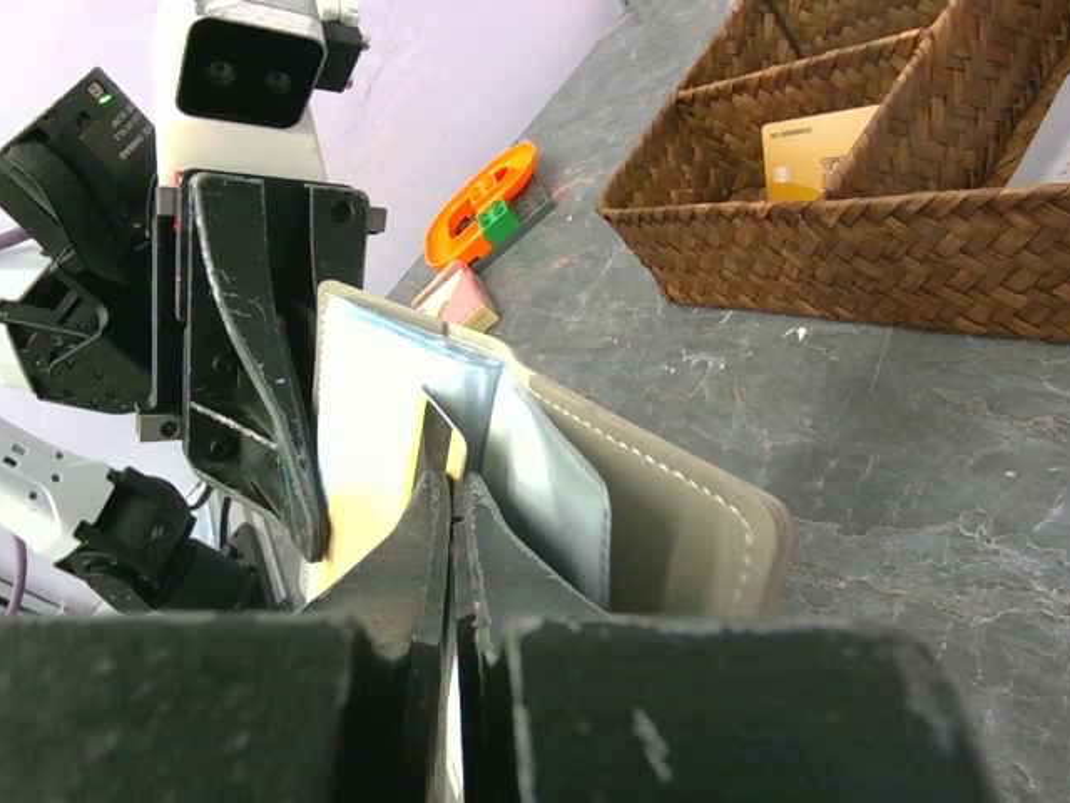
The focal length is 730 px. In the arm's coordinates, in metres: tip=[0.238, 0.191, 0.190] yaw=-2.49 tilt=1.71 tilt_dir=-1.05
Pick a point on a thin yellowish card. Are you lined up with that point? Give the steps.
Thin yellowish card: pixel (453, 450)
Where the gripper would land, going straight down: (820, 774)
Offset right in the image ≈ 0.006 m, after correcting for the viewing angle (in raw pixels, the point is left of the landing spot)
Offset up in the image ≈ 0.002 m
Image right, in the arm's axes = (cos(yaw), sin(yaw)) = (cos(-2.49), sin(-2.49)) = (-0.795, -0.606)
Image up, in the arm's axes = (-sin(yaw), cos(yaw)) = (0.606, -0.795)
Move = offset right × image right + offset up × image up = 0.006 × (-0.795, -0.606) + 0.002 × (0.606, -0.795) = (-0.004, -0.005) m
Goal = tip + move = (0.238, 0.191) + (-0.004, -0.005) = (0.234, 0.186) m
Distance to move = √((-0.004)² + (-0.005)²) = 0.006 m
Lined up (within 0.02 m)? 0.006 < 0.02, so yes
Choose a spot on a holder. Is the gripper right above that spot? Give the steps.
Holder: pixel (684, 517)
Where the gripper would land, going straight down: (820, 774)
Offset right in the image ≈ 0.044 m, after correcting for the viewing angle (in raw pixels, the point is left of the landing spot)
Offset up in the image ≈ -0.033 m, after correcting for the viewing angle (in raw pixels, the point is above the landing spot)
Image right, in the arm's axes = (cos(yaw), sin(yaw)) = (cos(-2.49), sin(-2.49)) = (-0.795, -0.606)
Image up, in the arm's axes = (-sin(yaw), cos(yaw)) = (0.606, -0.795)
Move = offset right × image right + offset up × image up = 0.044 × (-0.795, -0.606) + (-0.033) × (0.606, -0.795) = (-0.055, 0.000) m
Goal = tip + move = (0.238, 0.191) + (-0.055, 0.000) = (0.183, 0.191) m
Distance to move = √((-0.055)² + 0.000²) = 0.055 m
Lined up (within 0.02 m)? 0.055 ≥ 0.02, so no
